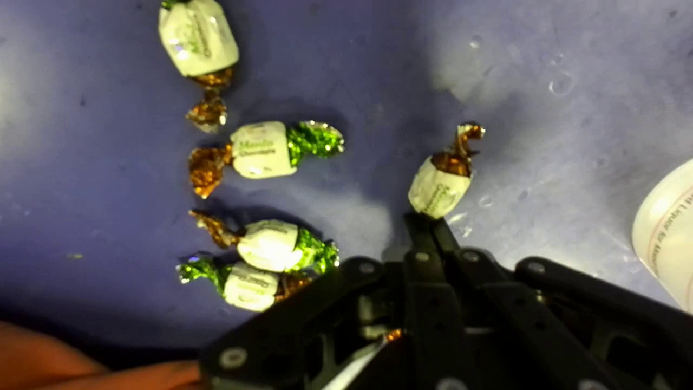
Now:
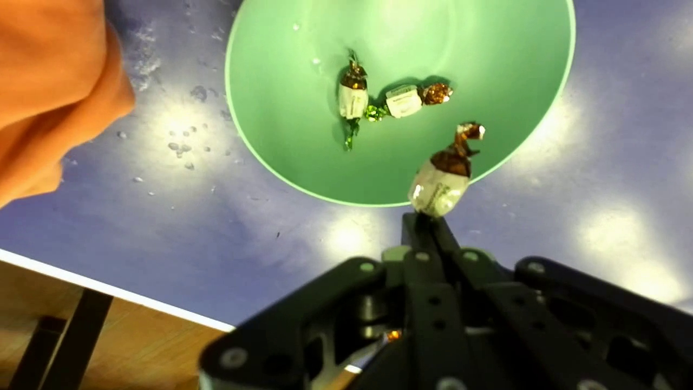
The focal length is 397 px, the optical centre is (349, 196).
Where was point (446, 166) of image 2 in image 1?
moved
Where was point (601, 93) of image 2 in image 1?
out of view
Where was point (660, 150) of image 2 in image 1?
out of view
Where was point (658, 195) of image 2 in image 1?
out of view
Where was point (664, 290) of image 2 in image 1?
out of view
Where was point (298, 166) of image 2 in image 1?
out of view
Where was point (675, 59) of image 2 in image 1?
out of view
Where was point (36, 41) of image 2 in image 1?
out of view
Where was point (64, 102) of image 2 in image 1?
out of view
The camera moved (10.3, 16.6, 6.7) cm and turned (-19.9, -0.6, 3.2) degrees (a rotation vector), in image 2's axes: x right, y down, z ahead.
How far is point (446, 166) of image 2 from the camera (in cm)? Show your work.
Same point in image 1: it moved, so can't triangulate
Depth ≈ 14.6 cm
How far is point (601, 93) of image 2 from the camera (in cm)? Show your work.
Same point in image 1: out of view, so can't triangulate
Depth ≈ 28.6 cm
